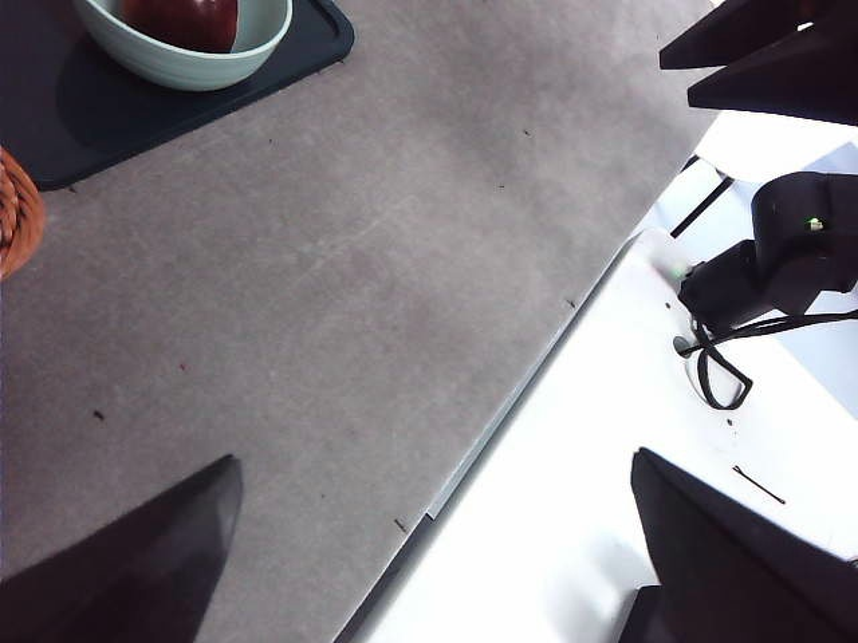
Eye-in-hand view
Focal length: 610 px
Looking down the gripper's axis, the fingertips are behind the black arm segment seen at (790, 253) by 0.304 m.
The lateral offset of the black arm segment seen at (790, 253) from the gripper fingertips is 0.239 m to the right.
